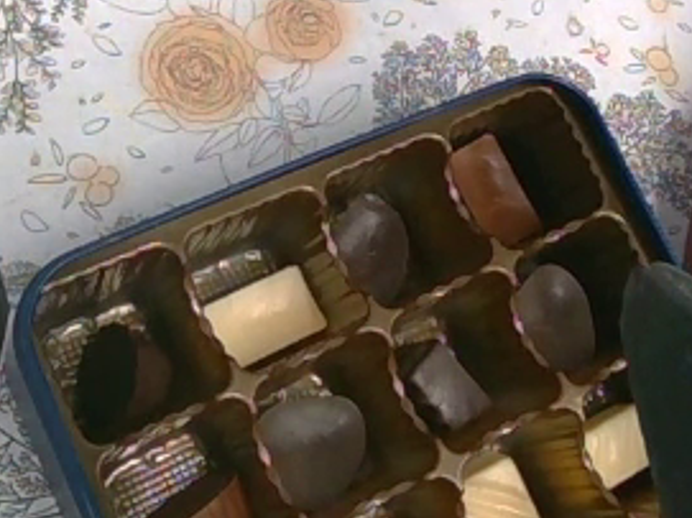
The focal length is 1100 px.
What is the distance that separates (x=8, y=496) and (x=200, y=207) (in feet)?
0.323

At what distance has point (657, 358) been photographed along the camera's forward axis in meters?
0.137

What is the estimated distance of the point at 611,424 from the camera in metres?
0.343

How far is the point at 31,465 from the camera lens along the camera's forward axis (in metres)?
0.314

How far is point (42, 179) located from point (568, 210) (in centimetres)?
16.4

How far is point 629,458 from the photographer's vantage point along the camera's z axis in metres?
0.346

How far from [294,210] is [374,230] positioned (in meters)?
0.032

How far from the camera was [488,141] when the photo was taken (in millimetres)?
359

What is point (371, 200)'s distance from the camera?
33.9 centimetres

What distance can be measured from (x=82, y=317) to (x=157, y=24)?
0.104 m

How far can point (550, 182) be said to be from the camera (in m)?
0.352

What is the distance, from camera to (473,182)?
1.162ft

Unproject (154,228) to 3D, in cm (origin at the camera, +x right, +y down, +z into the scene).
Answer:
(-5.0, -0.8, 28.5)

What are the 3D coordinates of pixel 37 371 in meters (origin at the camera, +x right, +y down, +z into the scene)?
(-0.078, 0.028, 0.280)

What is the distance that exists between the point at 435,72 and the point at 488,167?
4.7 cm

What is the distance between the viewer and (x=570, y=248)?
341 millimetres

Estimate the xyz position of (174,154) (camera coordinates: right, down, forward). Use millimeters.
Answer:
(-54, -34, 347)

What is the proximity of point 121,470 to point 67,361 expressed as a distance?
3.3cm
